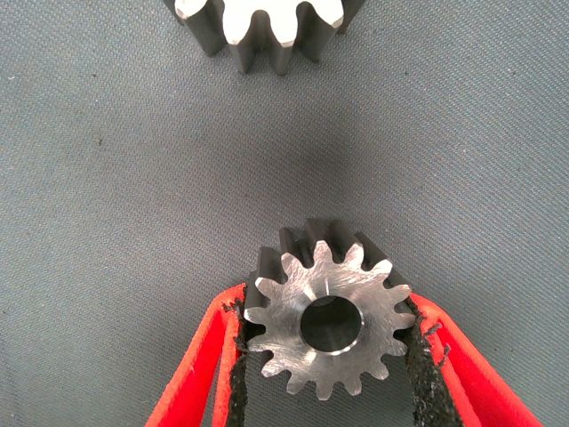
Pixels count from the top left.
Please tell me the depth of the bright steel spur gear located at column 328, row 323 as seen from the camera.
around 8.7 centimeters
How far is pixel column 60, row 342 from me, looking through this camera?
around 10.4 centimeters
